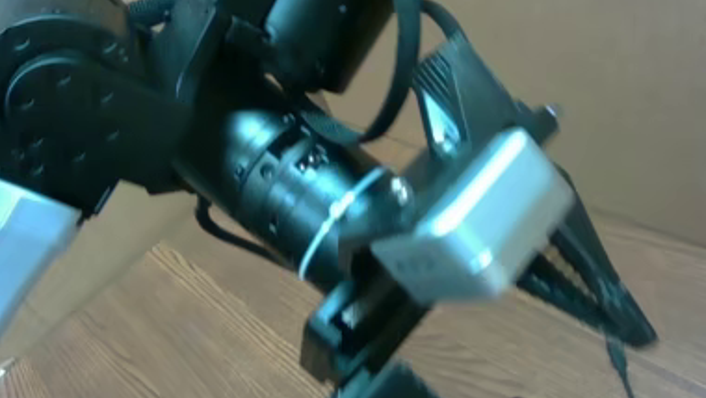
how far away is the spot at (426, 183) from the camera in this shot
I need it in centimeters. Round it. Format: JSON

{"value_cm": 17}

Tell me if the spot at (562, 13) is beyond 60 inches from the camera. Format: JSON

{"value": false}

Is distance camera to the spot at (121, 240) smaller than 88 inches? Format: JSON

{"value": true}

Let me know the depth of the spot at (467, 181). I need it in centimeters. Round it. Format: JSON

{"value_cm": 16}

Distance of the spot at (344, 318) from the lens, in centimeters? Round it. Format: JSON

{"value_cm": 21}

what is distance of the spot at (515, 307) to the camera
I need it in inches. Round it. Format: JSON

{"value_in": 28}

